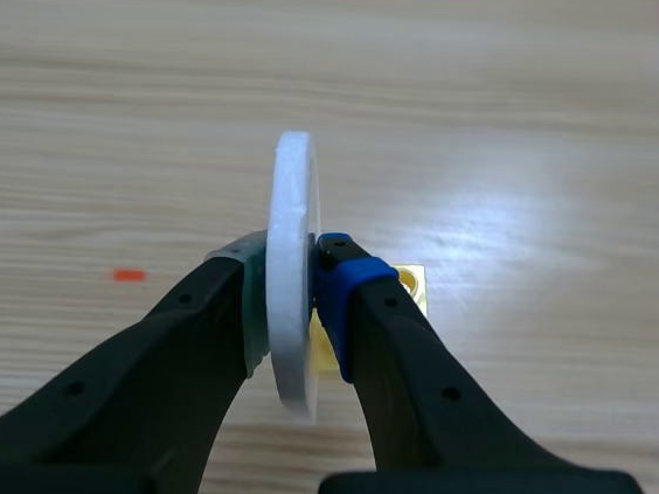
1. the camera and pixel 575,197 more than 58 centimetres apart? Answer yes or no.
no
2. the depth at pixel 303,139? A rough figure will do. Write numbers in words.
eleven centimetres
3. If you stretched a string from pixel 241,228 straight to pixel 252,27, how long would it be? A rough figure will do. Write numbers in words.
fourteen centimetres
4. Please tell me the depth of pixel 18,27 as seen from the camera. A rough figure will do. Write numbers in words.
twenty-seven centimetres
